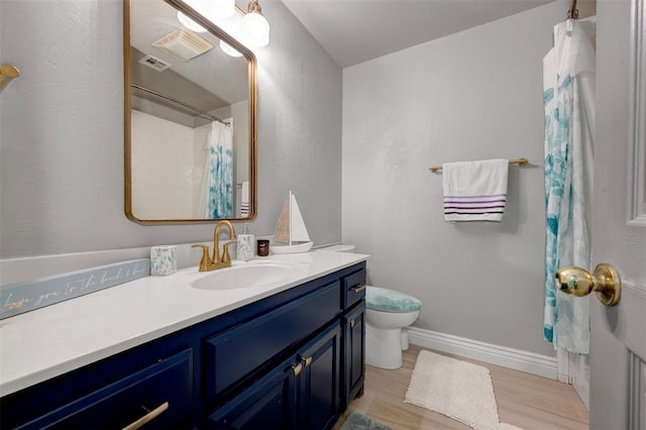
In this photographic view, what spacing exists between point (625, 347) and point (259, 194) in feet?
4.64

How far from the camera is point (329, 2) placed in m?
1.66

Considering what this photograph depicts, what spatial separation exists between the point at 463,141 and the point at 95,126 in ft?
6.72

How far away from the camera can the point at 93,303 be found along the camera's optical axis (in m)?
0.65

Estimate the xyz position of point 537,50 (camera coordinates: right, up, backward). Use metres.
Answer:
(1.36, 1.04, -1.68)

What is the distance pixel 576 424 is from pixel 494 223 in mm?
1096

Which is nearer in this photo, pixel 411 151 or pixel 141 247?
pixel 141 247

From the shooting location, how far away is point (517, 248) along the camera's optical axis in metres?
1.75

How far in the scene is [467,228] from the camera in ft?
6.20

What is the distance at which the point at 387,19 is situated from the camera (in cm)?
179

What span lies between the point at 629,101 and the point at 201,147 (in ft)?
4.21

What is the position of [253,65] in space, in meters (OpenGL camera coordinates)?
(-0.38, 0.82, -1.45)

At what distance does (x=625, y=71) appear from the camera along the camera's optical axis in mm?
411

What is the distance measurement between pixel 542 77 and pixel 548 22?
0.34m

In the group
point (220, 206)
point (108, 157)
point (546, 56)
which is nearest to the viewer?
point (108, 157)

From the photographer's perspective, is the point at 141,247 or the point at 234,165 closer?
the point at 141,247

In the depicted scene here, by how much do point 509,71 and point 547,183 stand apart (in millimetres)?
824

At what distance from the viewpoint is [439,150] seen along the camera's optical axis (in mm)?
1980

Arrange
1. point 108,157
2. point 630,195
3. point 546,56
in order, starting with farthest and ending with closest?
point 546,56, point 108,157, point 630,195

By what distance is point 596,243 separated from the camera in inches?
19.8

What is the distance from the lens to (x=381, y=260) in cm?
221

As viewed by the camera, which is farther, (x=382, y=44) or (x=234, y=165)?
(x=382, y=44)

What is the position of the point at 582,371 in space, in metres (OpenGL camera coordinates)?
(1.41, -0.85, -1.44)
